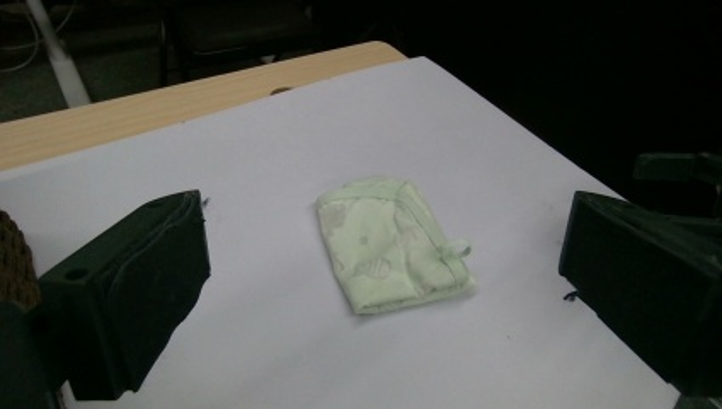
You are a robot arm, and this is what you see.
Operator: Estimate the camera's range to the surface at column 31, row 282. Measure in millimetres. Tell me briefly.
Robot: About 256 mm.
Operator: Estimate the camera's range to the surface at column 530, row 218. Measure in millimetres. Tell me briefly.
Robot: About 411 mm.
Operator: Estimate the camera's range to the surface at column 208, row 343. Measure in millimetres. Tell me briefly.
Robot: About 265 mm.
